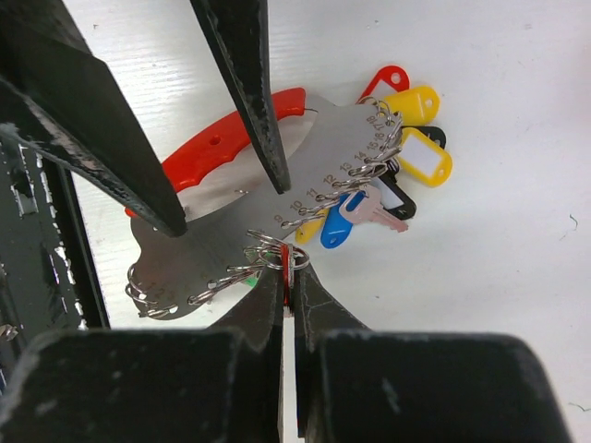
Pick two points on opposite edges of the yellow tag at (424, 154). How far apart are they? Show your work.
Physical size ~ 2.2 cm
Endpoints: (410, 173), (434, 142)
Size in pixels = sqrt((434 - 410)**2 + (173 - 142)**2) = 39 px
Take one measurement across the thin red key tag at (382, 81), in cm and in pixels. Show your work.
Physical size ~ 1.4 cm
Endpoints: (379, 70), (386, 95)
Size in pixels = sqrt((386 - 379)**2 + (95 - 70)**2) = 26 px
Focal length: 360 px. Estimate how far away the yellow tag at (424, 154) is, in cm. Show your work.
Distance from the camera = focal length * physical size / size in pixels = 360 * 2.2 / 39 = 20.3 cm
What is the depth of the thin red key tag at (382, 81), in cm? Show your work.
Distance from the camera = focal length * physical size / size in pixels = 360 * 1.4 / 26 = 19.4 cm
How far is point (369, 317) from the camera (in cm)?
23.4
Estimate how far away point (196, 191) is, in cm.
21.4
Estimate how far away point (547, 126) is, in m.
0.219
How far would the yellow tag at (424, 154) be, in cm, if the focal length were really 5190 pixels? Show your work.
Distance from the camera = focal length * physical size / size in pixels = 5190 * 2.2 / 39 = 292.8 cm
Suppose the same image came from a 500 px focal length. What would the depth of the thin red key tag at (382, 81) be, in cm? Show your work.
Distance from the camera = focal length * physical size / size in pixels = 500 * 1.4 / 26 = 26.9 cm
